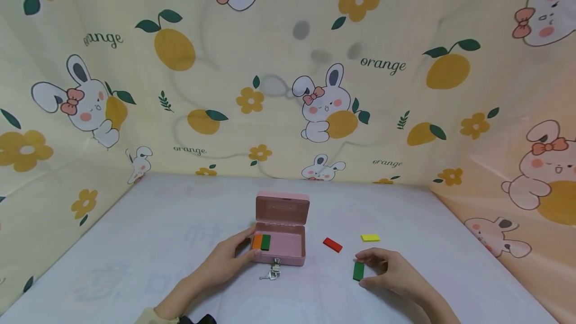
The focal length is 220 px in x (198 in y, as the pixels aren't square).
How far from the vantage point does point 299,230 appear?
1.717 feet

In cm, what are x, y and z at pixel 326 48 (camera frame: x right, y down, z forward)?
(9.4, -27.0, 46.3)

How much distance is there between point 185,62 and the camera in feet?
1.535

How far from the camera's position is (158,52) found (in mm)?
457

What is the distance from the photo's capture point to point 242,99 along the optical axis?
54.2cm

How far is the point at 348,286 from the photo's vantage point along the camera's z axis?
0.438 metres

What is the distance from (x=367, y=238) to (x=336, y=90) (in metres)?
0.418

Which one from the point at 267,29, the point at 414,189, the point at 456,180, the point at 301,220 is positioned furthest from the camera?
the point at 414,189

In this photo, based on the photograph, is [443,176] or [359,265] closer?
[359,265]

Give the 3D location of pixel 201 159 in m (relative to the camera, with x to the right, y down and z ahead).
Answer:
(-0.264, -0.010, 0.697)

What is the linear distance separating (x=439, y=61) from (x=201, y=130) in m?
0.614

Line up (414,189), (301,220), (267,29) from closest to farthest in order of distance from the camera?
1. (267,29)
2. (301,220)
3. (414,189)

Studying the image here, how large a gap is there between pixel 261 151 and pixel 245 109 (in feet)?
0.522

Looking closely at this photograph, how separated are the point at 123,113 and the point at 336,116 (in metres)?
0.563

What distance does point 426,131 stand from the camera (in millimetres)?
609

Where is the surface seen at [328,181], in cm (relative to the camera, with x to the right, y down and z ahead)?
(16.2, 7.5, 76.4)

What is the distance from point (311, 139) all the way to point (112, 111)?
530 millimetres

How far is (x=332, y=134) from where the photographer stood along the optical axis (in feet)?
2.014

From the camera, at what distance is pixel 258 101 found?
21.57 inches

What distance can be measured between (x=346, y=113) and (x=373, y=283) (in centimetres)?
43.2

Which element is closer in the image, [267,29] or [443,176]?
[267,29]

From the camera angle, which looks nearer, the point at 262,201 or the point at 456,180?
the point at 262,201

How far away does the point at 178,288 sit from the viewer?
0.363 meters
